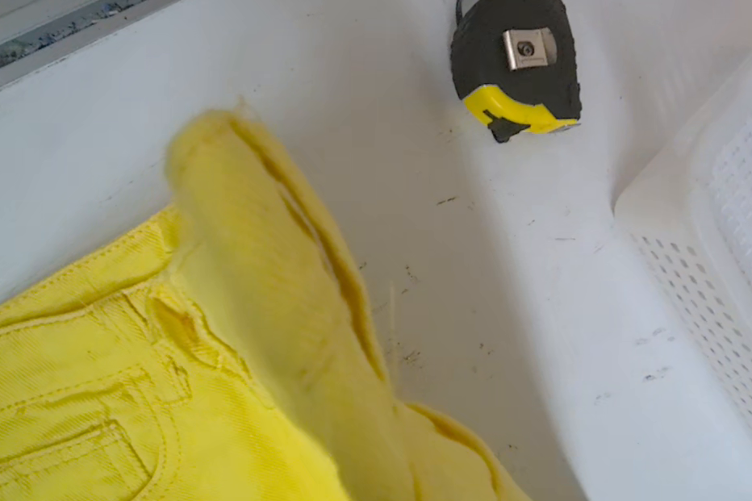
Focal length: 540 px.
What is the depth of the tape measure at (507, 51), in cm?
30.5
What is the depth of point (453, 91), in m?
0.305
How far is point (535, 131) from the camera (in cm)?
30.3
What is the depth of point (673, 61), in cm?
36.4
